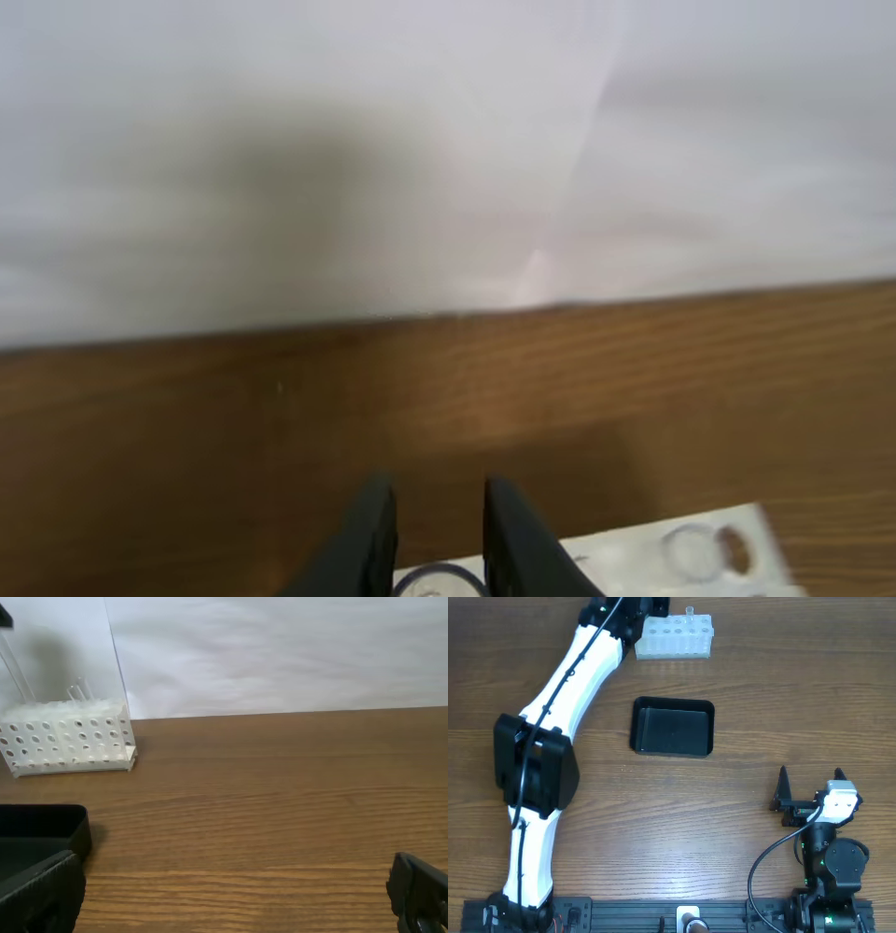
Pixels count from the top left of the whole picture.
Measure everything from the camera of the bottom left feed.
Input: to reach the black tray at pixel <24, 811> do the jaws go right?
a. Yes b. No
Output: b
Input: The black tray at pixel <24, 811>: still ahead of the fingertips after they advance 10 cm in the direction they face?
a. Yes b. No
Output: a
